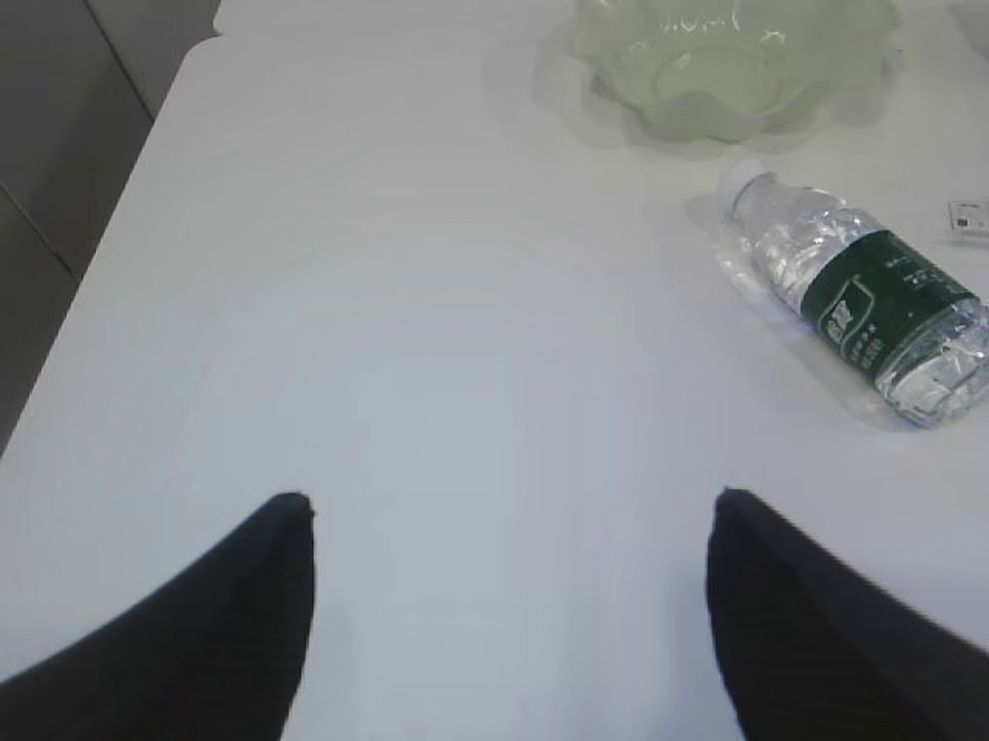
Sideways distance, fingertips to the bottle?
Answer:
Probably 7.1 inches to the right.
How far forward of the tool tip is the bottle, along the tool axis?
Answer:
9.5 inches ahead.
